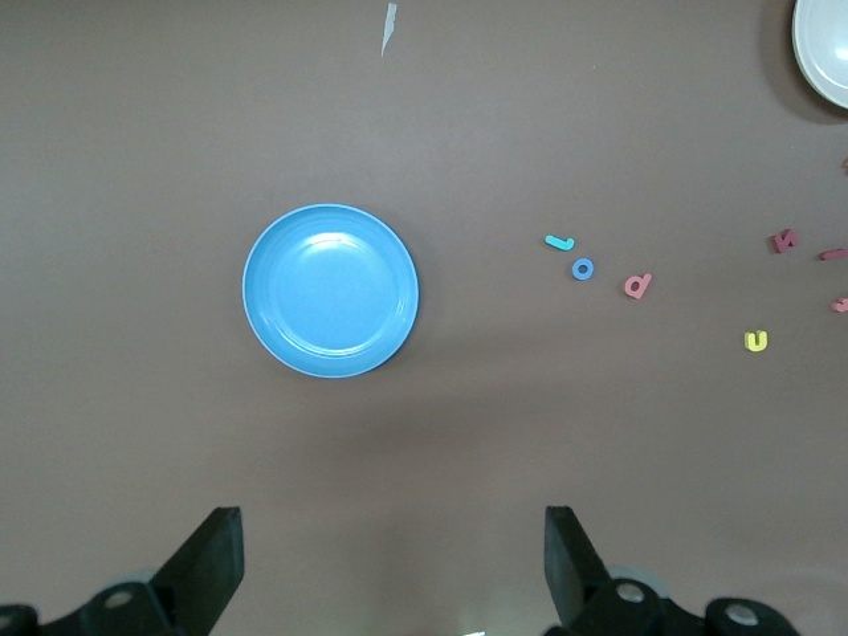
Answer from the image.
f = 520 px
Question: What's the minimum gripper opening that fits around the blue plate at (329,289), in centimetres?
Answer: around 20.0 centimetres

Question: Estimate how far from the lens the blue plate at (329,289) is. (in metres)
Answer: around 0.596 metres

